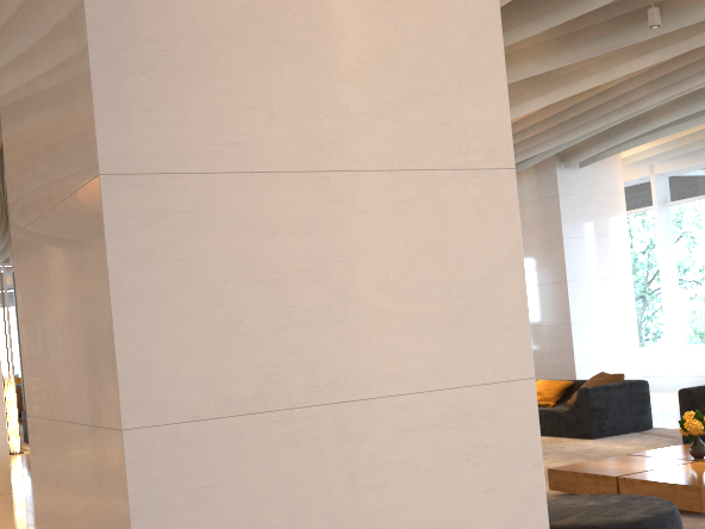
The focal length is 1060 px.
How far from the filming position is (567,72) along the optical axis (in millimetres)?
10040

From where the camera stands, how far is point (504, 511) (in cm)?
303

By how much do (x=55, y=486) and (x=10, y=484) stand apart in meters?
8.87

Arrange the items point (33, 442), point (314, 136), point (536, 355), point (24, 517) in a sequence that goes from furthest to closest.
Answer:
point (536, 355) → point (24, 517) → point (33, 442) → point (314, 136)

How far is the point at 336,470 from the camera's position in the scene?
2.80 m

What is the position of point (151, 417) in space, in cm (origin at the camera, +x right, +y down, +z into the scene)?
(-49, 38, 258)

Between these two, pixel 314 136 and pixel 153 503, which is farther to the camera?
pixel 314 136

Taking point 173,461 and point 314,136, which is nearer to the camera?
point 173,461

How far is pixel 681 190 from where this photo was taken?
55.4 ft

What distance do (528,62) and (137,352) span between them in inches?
278

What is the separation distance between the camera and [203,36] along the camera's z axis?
2746 millimetres

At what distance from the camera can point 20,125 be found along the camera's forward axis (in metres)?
3.40

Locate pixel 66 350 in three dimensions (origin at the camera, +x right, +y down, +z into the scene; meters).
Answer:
(-0.83, 0.25, 3.03)

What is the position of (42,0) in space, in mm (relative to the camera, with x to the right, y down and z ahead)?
(-875, -742, 3012)

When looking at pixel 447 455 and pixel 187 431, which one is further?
pixel 447 455

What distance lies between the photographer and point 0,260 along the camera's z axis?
2177cm

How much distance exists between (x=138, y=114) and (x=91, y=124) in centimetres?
12

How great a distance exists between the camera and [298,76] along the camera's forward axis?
113 inches

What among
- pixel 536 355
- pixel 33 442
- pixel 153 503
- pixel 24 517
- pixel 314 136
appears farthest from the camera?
pixel 536 355

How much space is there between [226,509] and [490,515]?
80 centimetres

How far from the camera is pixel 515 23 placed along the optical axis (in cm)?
802

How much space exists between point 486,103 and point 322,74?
0.54 meters

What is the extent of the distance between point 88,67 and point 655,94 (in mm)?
9314
